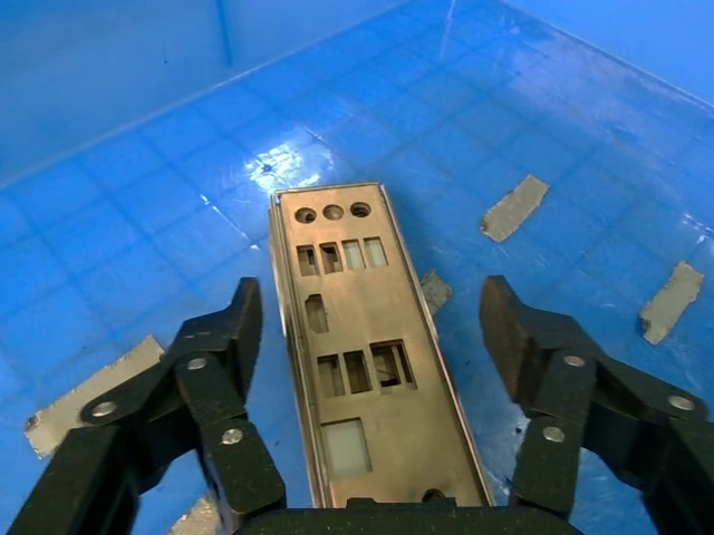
dist the top plate at column 367, row 346 to the surface at column 263, row 80: 159 mm.
dist the surface at column 614, row 341 to the surface at column 19, row 114: 241 mm.
dist the surface at column 222, row 347 to the surface at column 104, row 307: 72 mm.
dist the surface at column 653, row 236 to the surface at column 664, row 367: 64 mm.
distance camera to the top plate at column 367, row 346: 157 mm.
range to the surface at column 222, row 347: 121 mm.
depth diff the surface at column 263, row 80 - the surface at column 104, row 307: 80 mm.
